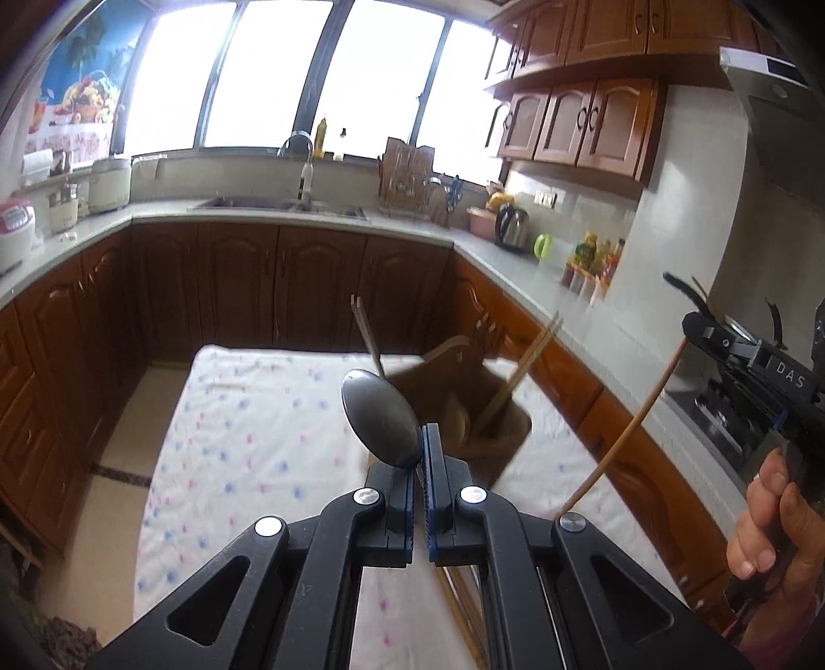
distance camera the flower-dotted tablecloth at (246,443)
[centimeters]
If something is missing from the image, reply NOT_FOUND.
34.6 cm.
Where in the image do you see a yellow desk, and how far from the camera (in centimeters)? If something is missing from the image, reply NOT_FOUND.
NOT_FOUND
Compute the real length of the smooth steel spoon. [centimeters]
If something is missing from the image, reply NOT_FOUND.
3.7 cm.
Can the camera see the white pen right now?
No.
